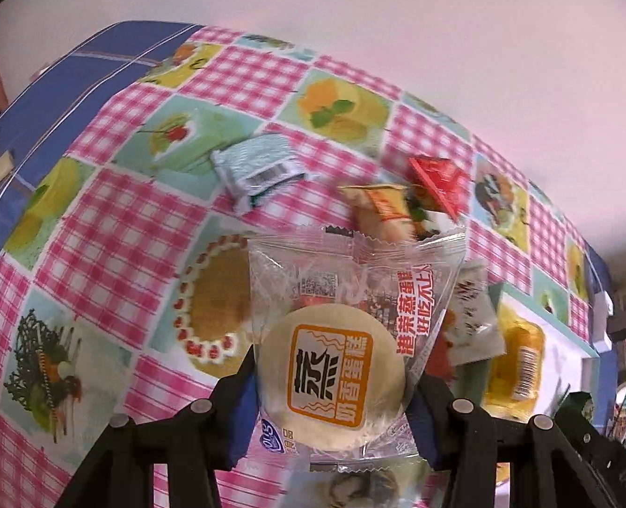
Operator: Compared with pixel (382, 471), is pixel (413, 332) closer to the camera?
Robot: yes
Operator: Who is nearer to the camera, pixel (461, 56) or pixel (351, 326)?
Robot: I'd say pixel (351, 326).
Operator: Depth check: which is nearer the camera, pixel (399, 496) or pixel (280, 127)?
Robot: The closer one is pixel (399, 496).
Operator: Depth to pixel (269, 394), please. In inches, please. No need to be exact.
Robot: 3 inches or so.
Operator: If I drew a straight line from pixel (280, 127) to pixel (461, 56), how long would it be (inches)? No need to be exact.
Robot: About 10 inches apart.
Operator: How far is pixel (269, 394) from pixel (399, 496) (inches)? No need to be exact.
Robot: About 7 inches, straight-line.
Operator: What's the distance between pixel (413, 332) and pixel (382, 471) (inches)? No need to be exact.
Robot: The distance is about 7 inches.
